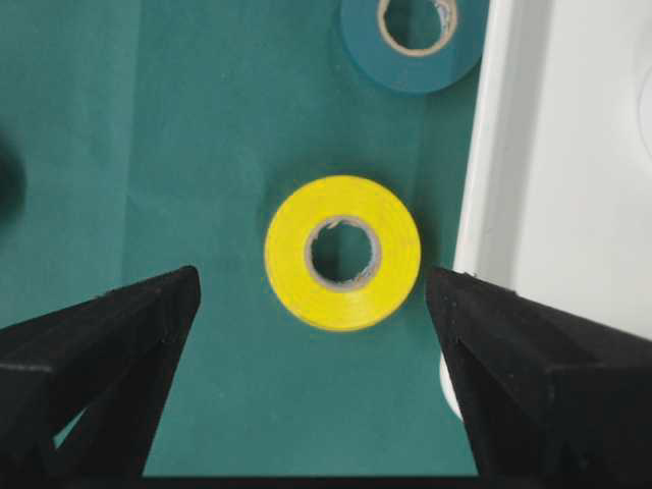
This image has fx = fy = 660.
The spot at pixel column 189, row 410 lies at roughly 327 mm from the camera.
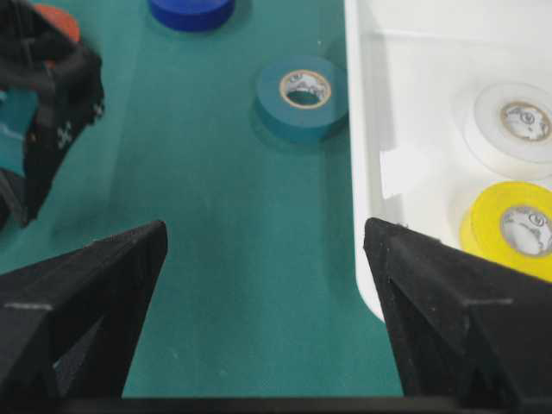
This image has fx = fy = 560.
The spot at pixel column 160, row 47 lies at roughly 433 mm from the camera.
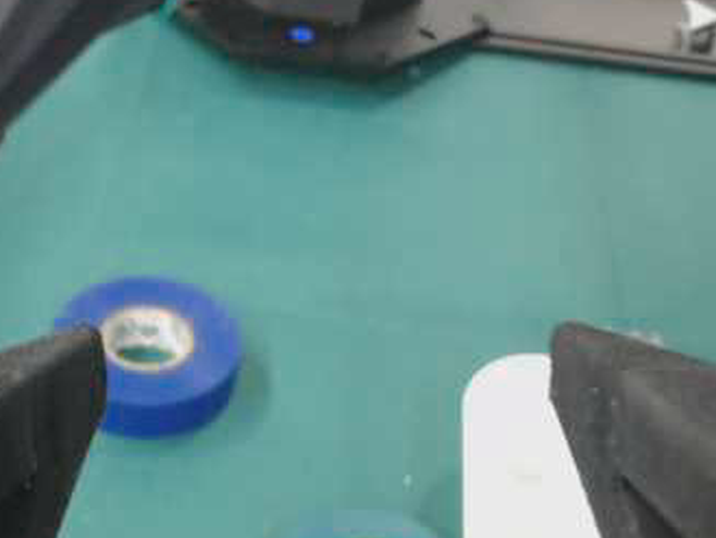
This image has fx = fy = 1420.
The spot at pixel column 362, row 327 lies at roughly 581 mm from the camera.
